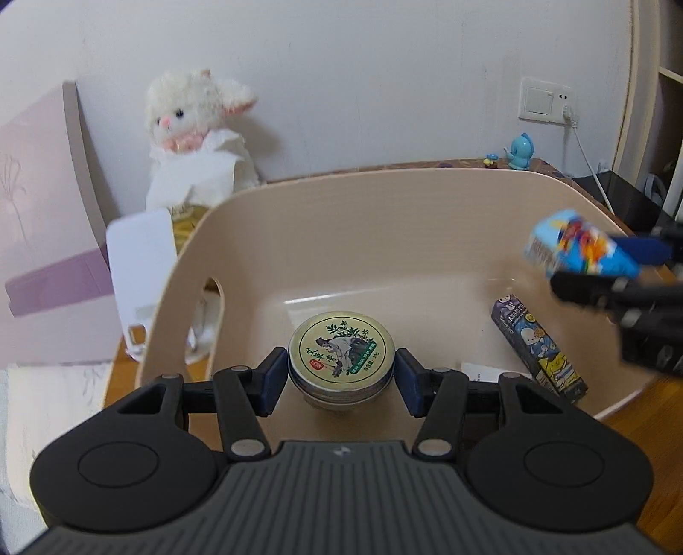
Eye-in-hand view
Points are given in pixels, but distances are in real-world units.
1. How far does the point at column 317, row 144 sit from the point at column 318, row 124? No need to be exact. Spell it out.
Four centimetres.
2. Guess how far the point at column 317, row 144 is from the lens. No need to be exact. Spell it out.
Fifty centimetres.
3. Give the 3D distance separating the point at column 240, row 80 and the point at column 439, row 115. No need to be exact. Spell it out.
Thirty-four centimetres.
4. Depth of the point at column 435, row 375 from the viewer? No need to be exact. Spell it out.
Eleven centimetres.
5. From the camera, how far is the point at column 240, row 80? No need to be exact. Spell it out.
Forty centimetres.
